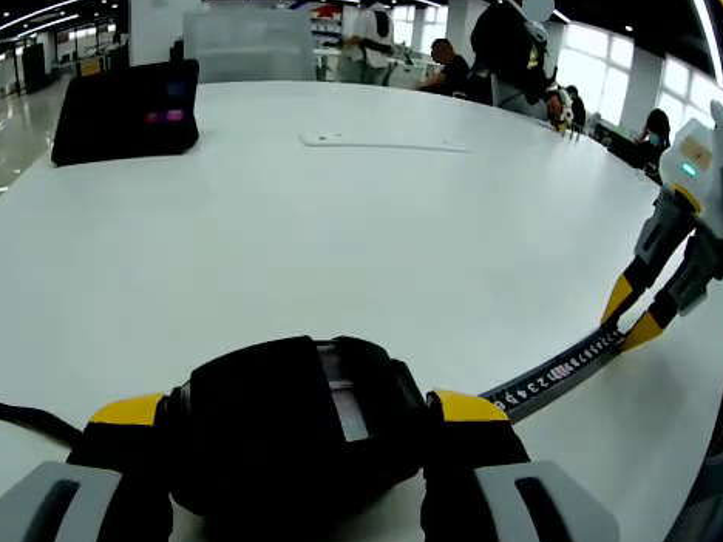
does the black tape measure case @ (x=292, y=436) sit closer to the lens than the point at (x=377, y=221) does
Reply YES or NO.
YES

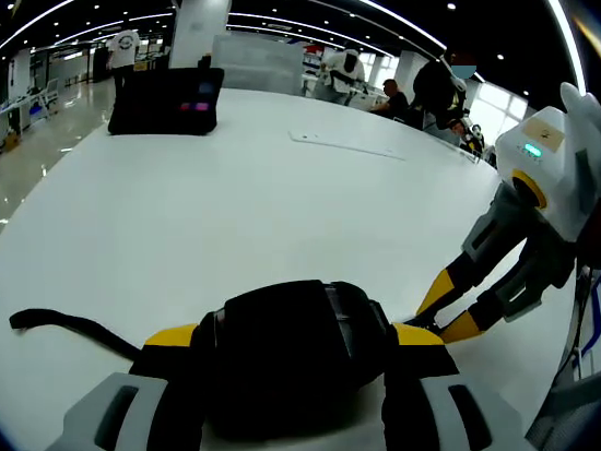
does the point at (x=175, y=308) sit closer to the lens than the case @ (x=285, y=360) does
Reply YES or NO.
NO

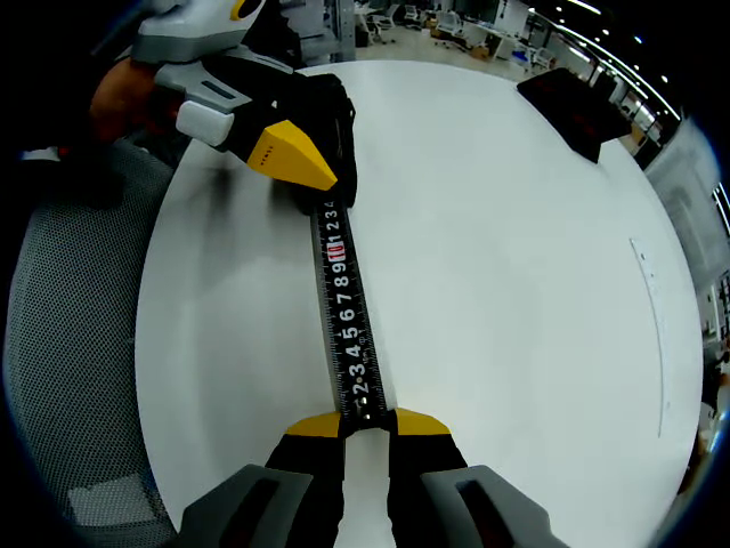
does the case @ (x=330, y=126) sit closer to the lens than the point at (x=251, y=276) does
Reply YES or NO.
YES

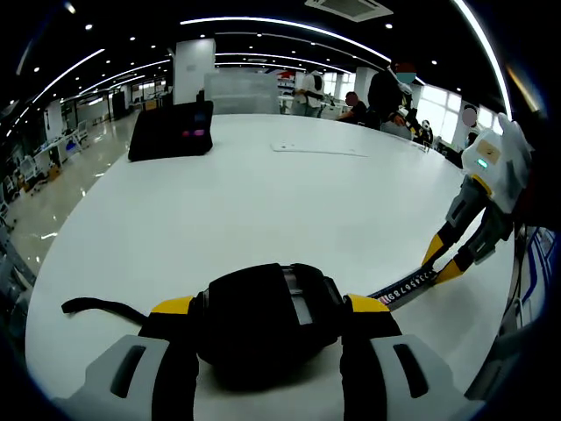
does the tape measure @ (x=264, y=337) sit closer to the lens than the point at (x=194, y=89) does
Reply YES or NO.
YES

